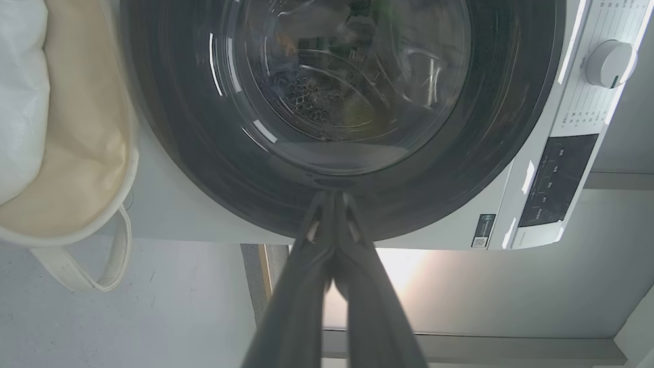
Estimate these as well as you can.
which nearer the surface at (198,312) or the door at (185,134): The door at (185,134).
